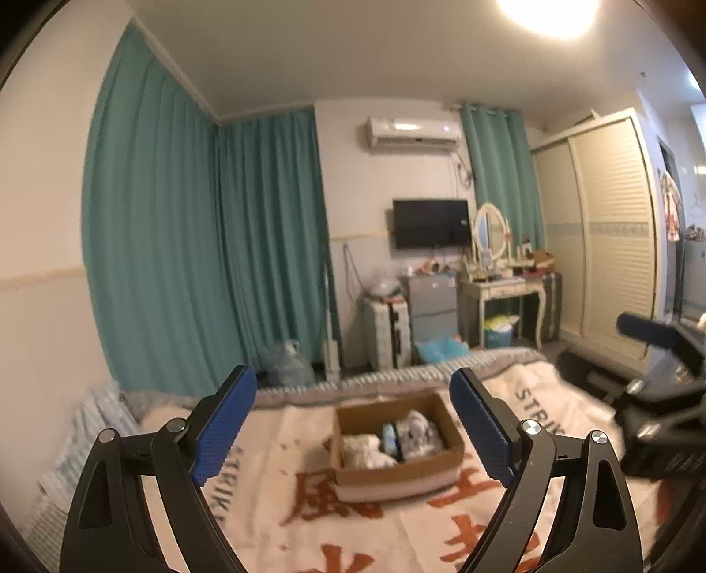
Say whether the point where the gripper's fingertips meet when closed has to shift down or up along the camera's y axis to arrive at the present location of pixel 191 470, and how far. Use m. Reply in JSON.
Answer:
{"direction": "down", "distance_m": 0.017}

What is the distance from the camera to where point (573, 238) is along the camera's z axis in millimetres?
1930

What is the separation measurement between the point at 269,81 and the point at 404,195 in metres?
1.545

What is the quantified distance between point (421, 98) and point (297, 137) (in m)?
1.284

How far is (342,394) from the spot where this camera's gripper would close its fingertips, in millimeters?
637

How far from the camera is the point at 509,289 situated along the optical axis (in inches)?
79.41

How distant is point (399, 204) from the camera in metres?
2.201

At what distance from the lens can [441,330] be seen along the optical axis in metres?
2.051

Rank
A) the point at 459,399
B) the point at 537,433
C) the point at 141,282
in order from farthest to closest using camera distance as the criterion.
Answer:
1. the point at 141,282
2. the point at 459,399
3. the point at 537,433

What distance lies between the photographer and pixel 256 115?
208.6 centimetres

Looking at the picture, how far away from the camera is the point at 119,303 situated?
2.734ft

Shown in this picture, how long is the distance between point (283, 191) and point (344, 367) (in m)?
1.671

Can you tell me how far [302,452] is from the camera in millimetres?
527

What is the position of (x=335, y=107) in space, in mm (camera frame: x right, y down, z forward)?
(-137, -1764, 2099)

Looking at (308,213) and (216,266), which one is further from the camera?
(308,213)

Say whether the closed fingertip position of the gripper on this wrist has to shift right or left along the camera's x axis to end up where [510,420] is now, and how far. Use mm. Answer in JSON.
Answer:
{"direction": "right", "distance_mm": 55}

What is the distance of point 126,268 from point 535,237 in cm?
332.8

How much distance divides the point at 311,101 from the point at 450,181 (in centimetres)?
153.0

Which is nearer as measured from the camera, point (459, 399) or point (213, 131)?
point (459, 399)

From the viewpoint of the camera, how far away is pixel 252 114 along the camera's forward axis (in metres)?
2.075

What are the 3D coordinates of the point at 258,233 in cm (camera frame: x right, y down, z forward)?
(-80.1, -54.6, 225.2)

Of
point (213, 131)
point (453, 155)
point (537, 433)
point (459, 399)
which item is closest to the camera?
point (537, 433)

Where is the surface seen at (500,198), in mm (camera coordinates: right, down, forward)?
(1462, -949, 2236)

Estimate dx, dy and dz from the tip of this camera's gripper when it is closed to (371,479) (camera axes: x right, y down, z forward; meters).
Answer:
(0.034, 0.251, 0.223)

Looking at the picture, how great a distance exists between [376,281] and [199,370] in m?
1.504

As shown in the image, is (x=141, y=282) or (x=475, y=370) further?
(x=141, y=282)

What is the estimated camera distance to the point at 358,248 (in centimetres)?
230.7
